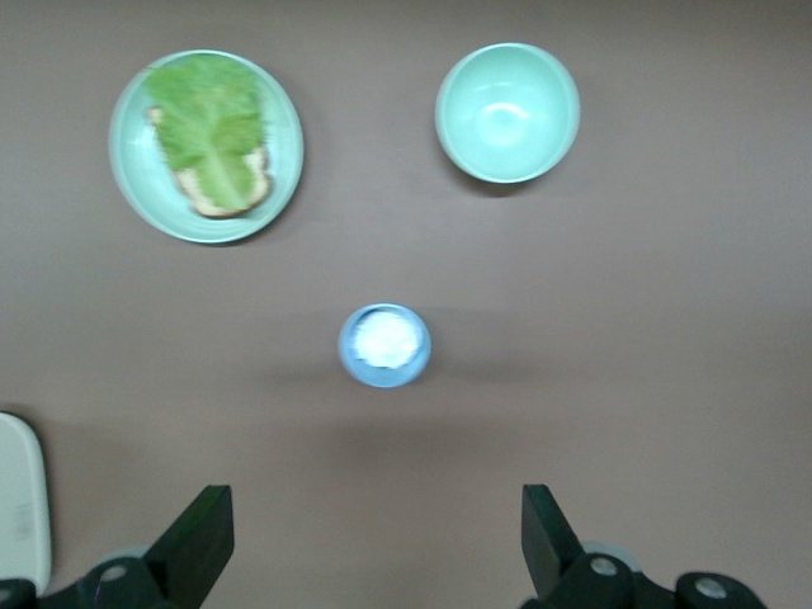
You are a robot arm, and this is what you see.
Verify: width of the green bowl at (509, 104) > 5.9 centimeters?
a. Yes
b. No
a
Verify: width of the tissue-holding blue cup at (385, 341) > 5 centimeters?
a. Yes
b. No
a
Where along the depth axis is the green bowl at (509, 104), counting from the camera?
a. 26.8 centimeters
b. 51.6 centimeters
b
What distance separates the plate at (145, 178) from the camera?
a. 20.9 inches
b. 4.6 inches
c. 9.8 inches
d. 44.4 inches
a
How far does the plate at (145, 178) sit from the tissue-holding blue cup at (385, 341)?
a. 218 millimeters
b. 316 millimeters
b
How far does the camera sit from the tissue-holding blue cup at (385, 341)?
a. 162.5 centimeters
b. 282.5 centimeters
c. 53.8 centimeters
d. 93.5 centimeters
c
